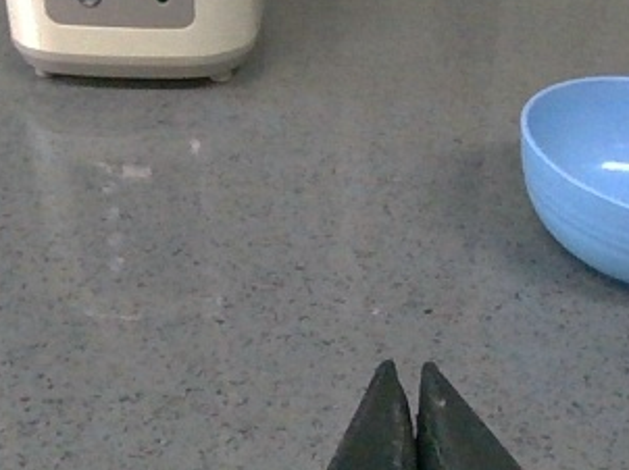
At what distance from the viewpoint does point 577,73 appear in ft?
1.866

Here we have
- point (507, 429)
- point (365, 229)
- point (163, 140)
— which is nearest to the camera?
point (507, 429)

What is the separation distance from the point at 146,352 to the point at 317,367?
0.066 metres

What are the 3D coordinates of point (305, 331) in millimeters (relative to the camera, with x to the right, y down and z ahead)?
(-4, 38, 332)

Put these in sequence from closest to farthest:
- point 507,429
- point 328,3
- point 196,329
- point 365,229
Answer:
point 507,429, point 196,329, point 365,229, point 328,3

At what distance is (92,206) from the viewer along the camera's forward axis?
0.402 m

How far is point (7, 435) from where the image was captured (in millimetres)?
282

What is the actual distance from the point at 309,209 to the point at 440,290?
83mm

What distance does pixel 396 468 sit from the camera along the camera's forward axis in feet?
0.261

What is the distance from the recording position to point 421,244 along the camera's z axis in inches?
15.24

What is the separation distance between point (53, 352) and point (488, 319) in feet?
0.567

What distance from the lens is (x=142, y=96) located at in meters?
0.507

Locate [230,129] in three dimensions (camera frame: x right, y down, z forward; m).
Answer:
(-0.048, -0.060, 0.475)

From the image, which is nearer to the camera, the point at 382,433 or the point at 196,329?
the point at 382,433

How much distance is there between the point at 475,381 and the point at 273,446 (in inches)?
3.20

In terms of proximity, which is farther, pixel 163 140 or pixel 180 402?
pixel 163 140

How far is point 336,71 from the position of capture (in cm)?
55.1

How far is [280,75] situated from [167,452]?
31.9 cm

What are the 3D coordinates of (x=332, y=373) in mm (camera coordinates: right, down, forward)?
(7, 52, 313)

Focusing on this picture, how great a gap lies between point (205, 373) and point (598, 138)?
236 mm

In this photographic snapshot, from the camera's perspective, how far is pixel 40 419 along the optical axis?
0.289 metres

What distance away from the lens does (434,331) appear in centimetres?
33.5

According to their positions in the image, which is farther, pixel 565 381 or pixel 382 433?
pixel 565 381
